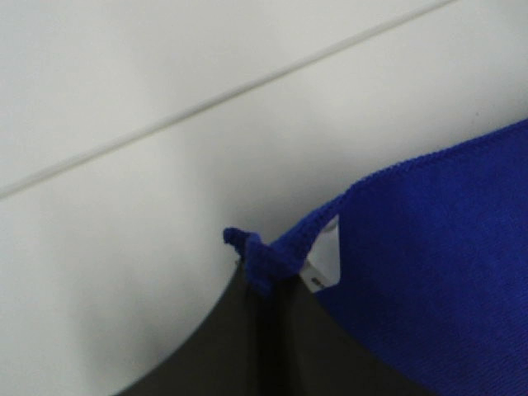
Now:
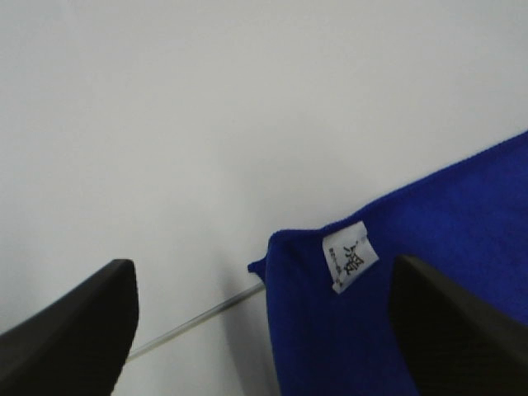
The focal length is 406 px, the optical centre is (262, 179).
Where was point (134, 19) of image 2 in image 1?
out of view
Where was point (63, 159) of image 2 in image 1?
out of view
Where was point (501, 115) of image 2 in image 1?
out of view
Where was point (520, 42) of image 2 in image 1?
out of view
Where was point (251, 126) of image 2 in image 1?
out of view
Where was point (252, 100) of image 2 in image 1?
out of view
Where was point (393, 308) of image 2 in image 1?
on the gripper
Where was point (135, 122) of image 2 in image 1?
out of view
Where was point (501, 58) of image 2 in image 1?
out of view
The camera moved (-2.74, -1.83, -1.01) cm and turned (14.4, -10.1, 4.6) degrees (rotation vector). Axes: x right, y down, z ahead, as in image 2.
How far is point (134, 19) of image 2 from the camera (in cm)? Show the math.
In image 1: out of view, so can't triangulate
Depth by eye ≈ 38.4 cm
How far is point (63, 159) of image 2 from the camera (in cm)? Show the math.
In image 1: out of view, so can't triangulate
Depth by eye ≈ 30.1 cm
